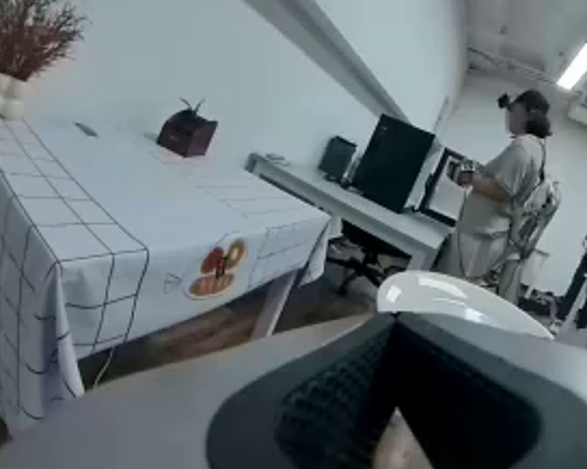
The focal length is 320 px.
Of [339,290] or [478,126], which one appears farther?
[478,126]

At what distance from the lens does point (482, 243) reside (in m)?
1.29

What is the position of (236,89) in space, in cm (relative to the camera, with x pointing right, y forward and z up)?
(-25.1, 125.8, 56.2)

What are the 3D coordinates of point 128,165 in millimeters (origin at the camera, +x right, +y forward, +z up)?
(-346, 677, 129)

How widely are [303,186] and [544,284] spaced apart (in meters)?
4.30

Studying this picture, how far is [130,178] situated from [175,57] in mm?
590

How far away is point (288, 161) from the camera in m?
1.83

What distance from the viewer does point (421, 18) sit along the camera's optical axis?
185.8 cm

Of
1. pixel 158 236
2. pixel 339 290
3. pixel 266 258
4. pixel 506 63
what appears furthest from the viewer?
pixel 506 63

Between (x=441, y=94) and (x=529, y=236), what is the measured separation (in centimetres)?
257.7

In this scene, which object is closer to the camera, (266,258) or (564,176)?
(266,258)

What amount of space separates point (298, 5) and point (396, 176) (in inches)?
37.27

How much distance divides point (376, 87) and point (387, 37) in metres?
0.40

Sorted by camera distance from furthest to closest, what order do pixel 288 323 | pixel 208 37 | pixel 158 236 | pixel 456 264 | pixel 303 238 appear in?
pixel 288 323
pixel 456 264
pixel 208 37
pixel 303 238
pixel 158 236

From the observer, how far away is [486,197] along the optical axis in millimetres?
1268

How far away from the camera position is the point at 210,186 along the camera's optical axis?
0.79 metres

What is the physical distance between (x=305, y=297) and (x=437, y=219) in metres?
0.93

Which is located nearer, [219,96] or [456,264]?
[219,96]

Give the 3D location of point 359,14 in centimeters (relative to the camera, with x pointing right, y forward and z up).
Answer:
(26.7, 134.5, 107.1)

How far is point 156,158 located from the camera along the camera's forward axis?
0.80 m

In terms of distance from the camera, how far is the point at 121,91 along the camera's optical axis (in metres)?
0.93

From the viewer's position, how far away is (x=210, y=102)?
47.50 inches

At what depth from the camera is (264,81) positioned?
134.3 cm
